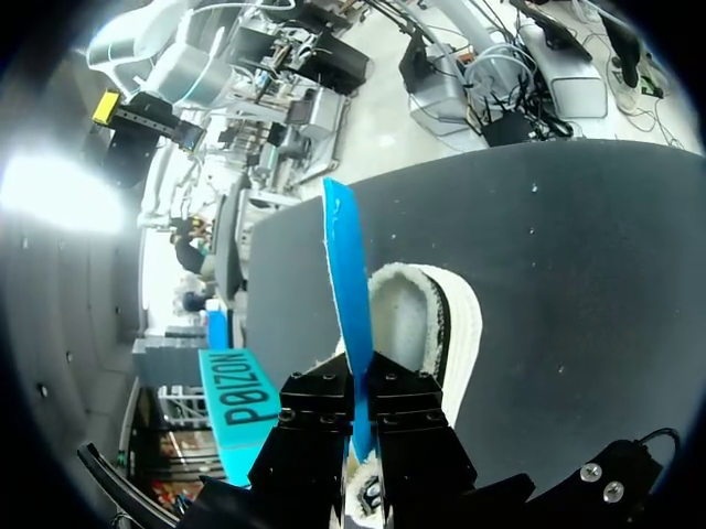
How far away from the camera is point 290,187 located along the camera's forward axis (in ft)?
7.555

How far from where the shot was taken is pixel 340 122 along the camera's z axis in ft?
5.362

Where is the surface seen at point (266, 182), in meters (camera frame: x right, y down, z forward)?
(-1.303, -1.246, 2.887)

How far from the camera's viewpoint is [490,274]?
137 mm

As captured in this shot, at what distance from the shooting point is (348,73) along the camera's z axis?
1.393 metres

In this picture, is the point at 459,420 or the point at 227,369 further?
the point at 227,369

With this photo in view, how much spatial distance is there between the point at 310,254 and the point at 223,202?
253.0cm

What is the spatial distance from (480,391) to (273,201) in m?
1.350

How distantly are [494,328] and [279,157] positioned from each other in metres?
3.293

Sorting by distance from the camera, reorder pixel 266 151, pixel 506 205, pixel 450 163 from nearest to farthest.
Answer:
1. pixel 506 205
2. pixel 450 163
3. pixel 266 151

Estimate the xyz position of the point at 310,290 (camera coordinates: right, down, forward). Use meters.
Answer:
(-0.069, 0.026, 0.319)

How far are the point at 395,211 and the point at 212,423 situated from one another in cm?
41.2

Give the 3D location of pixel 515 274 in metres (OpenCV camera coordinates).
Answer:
(0.097, 0.002, 0.123)

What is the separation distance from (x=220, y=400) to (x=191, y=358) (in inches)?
56.83

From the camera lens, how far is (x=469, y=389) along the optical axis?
13.7cm

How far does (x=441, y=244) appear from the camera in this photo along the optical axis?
0.550 feet

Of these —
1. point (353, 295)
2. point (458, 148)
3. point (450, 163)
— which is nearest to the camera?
point (353, 295)

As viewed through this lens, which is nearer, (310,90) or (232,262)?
(232,262)

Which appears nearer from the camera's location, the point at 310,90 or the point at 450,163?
the point at 450,163

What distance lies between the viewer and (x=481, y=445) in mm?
119

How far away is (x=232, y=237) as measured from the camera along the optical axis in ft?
3.572

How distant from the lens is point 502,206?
5.14 inches

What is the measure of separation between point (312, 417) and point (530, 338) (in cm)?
12.8
